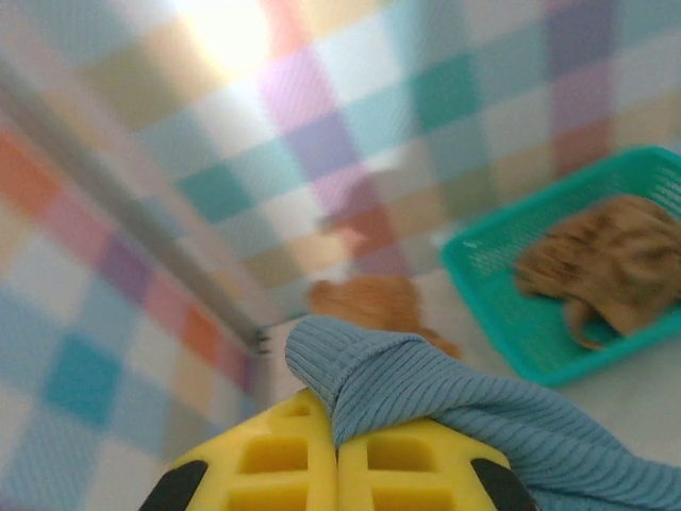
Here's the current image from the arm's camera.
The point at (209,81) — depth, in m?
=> 0.506 meters
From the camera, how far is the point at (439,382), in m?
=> 0.076 meters
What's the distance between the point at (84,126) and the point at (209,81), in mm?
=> 175 millimeters
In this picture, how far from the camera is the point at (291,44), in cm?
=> 48.5 centimeters
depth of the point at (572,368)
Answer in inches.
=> 17.4 inches
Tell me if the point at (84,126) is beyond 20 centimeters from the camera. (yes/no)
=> Yes
